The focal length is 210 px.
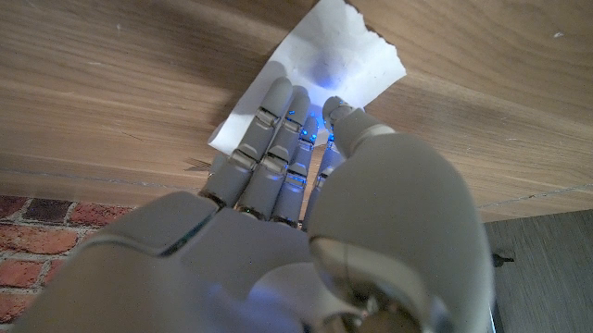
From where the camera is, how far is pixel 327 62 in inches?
5.52

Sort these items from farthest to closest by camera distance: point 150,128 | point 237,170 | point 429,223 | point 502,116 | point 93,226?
point 93,226, point 150,128, point 502,116, point 237,170, point 429,223

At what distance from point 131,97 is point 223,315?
20.1 cm

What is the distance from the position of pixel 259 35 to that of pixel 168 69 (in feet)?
0.251

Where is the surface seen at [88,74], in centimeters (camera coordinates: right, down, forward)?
(-15.9, -6.9, 15.5)

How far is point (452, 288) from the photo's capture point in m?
0.044

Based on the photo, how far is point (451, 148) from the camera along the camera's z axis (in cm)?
24.6

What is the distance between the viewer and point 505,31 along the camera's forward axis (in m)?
0.120

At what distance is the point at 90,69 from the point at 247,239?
18.4 centimetres

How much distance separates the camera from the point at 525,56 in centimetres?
13.4

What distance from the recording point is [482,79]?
0.150m

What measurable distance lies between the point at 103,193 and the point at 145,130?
0.386 m

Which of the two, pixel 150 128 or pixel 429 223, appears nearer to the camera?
pixel 429 223

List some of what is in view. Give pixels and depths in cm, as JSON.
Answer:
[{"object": "receipt paper", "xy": [343, 55], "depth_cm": 13.5}]

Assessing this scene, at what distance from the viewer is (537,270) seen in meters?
1.291

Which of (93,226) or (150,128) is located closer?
(150,128)

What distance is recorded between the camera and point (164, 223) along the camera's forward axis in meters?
0.063

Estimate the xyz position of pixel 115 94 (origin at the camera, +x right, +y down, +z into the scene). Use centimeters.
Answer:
(-15.6, -6.2, 17.5)
